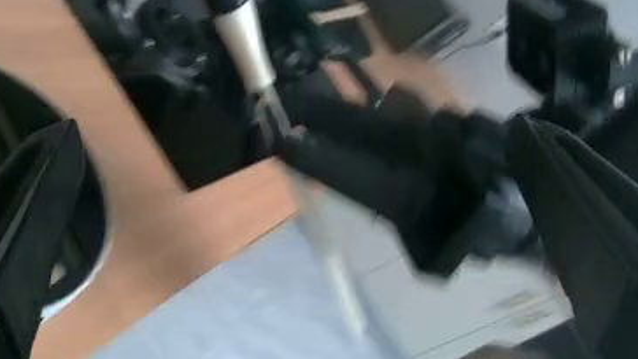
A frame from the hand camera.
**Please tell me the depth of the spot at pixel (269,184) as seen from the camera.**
0.875 m

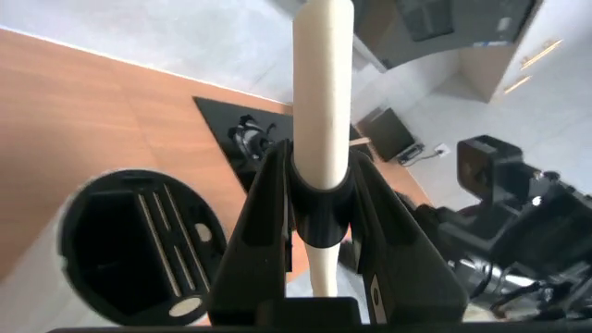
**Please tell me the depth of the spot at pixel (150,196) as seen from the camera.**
0.246 m

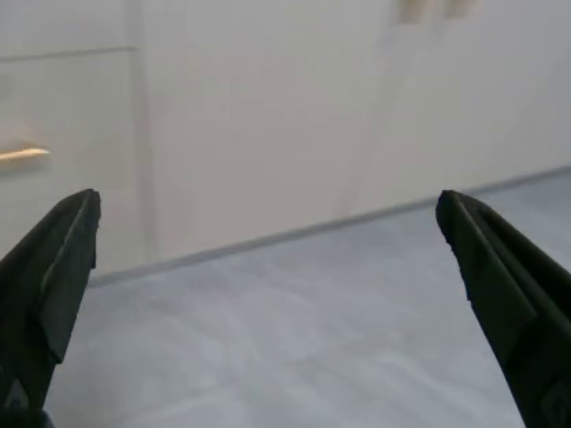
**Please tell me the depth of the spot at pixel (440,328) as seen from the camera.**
1.048 m

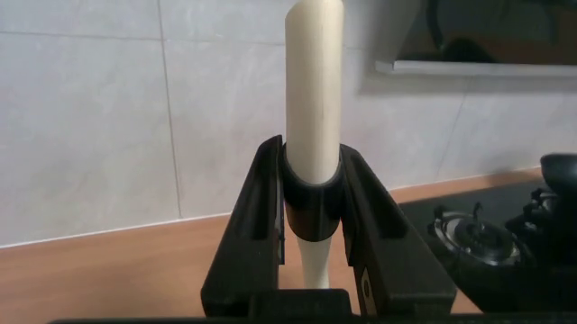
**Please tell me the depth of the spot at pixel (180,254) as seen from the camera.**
0.578 m

